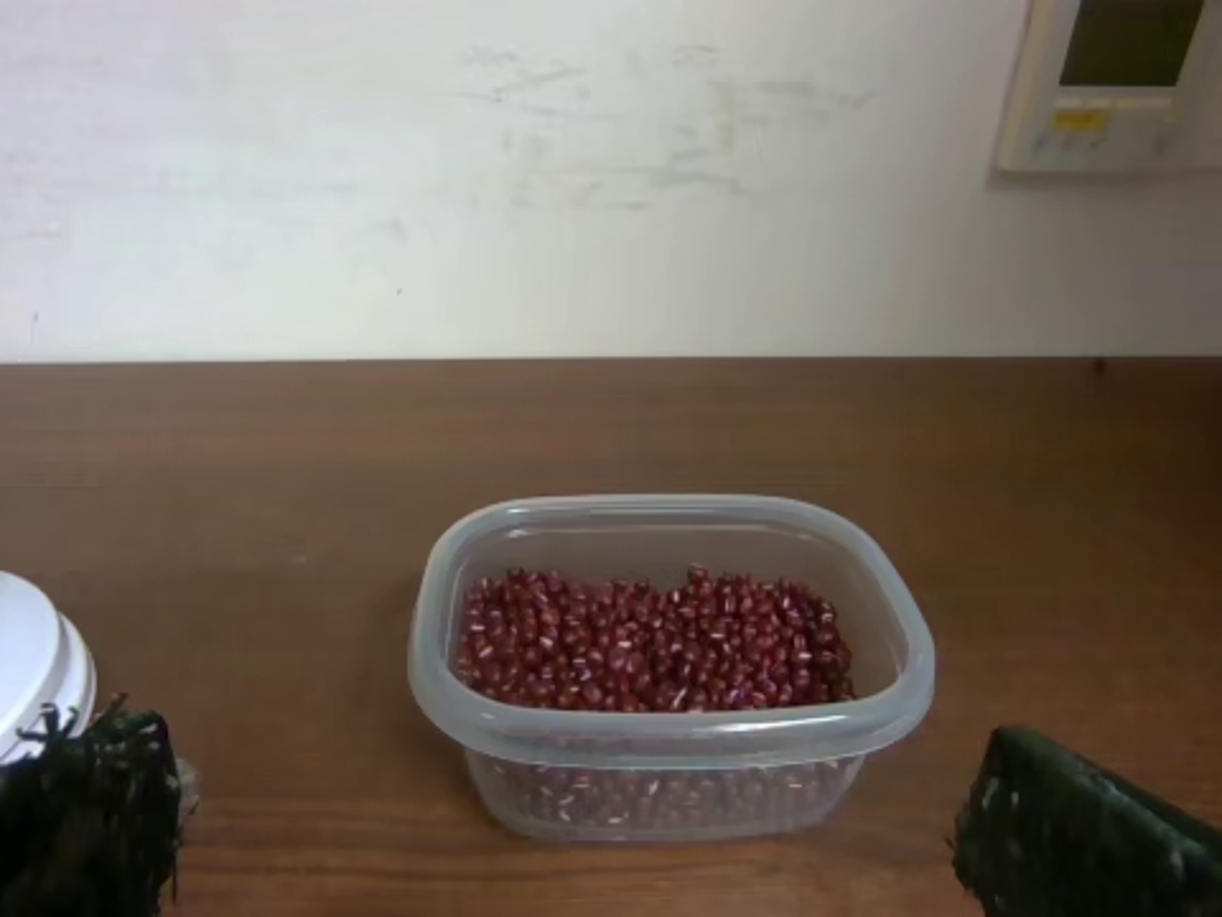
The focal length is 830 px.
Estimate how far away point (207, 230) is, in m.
0.567
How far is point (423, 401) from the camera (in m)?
0.559
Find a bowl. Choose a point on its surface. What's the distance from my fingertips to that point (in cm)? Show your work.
Where the fingertips would meet: at (581, 761), depth: about 9.5 cm
Bowl: at (747, 773), depth: about 24.6 cm
Forward = object depth - fingertip depth = 24.6 - 9.5 = 15.1 cm
Right of the fingertips: about 4.9 cm
Down from the fingertips: about 5.9 cm
Straight-line distance = sqrt(forward^2 + right^2 + down^2) = sqrt(15.1^2 + 4.9^2 + 5.9^2) = 16.9 cm
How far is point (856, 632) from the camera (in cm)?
29.0
